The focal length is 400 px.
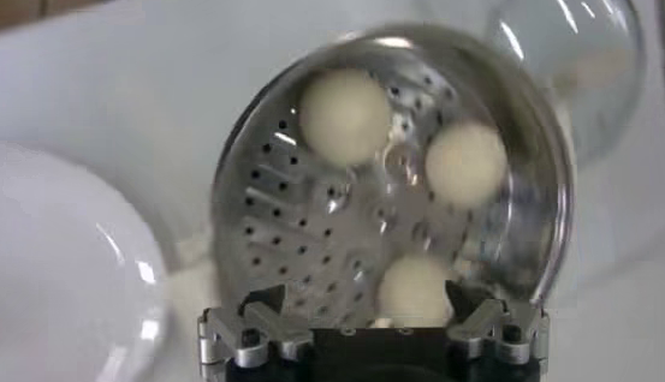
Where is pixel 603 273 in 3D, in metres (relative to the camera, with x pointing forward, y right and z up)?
(0.641, 0.456, -0.139)

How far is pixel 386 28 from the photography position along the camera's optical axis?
263 mm

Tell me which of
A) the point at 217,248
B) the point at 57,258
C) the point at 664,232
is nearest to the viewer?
the point at 217,248

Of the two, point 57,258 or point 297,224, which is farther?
point 57,258

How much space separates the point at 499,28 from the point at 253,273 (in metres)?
0.451

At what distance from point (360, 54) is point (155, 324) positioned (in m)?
0.361

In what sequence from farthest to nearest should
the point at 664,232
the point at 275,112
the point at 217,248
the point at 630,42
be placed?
the point at 664,232
the point at 630,42
the point at 275,112
the point at 217,248

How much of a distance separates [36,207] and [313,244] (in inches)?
11.48

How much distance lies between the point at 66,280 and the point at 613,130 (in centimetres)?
75.5

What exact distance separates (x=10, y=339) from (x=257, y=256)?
12.15 inches

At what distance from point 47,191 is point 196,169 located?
0.144 metres

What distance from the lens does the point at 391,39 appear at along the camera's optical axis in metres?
0.270

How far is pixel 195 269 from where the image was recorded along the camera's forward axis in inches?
11.00

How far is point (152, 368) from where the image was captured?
474 millimetres

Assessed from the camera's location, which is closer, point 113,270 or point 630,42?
point 113,270

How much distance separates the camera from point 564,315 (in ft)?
1.948

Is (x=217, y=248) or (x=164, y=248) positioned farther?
(x=164, y=248)

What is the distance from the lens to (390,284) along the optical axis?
1.166 ft

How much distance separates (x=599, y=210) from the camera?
0.618 metres

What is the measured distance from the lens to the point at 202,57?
443 millimetres

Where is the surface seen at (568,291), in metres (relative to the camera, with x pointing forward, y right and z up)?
(0.627, 0.387, -0.165)

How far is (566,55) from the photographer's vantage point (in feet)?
1.821

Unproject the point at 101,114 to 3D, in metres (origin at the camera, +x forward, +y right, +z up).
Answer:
(0.425, -0.241, 0.080)
